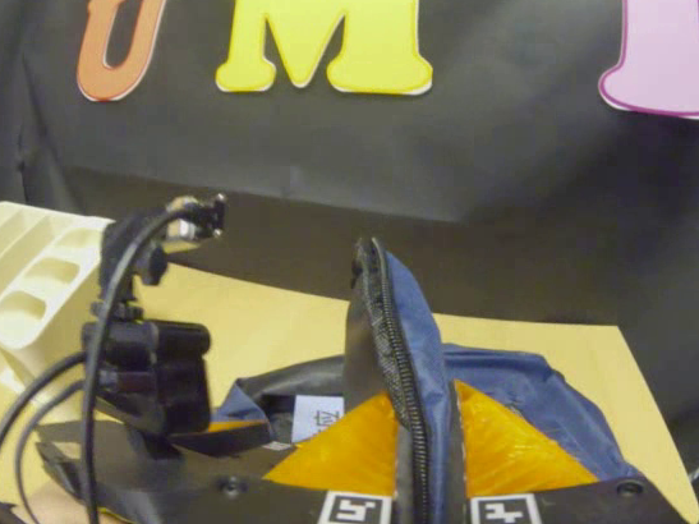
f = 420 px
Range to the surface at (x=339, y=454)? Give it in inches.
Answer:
~4.1 in
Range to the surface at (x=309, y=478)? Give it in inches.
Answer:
~3.6 in
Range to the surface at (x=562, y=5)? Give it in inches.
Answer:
~14.8 in
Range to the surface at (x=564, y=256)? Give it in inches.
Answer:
~20.5 in
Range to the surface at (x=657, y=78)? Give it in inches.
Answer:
~14.0 in
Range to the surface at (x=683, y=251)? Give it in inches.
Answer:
~17.2 in
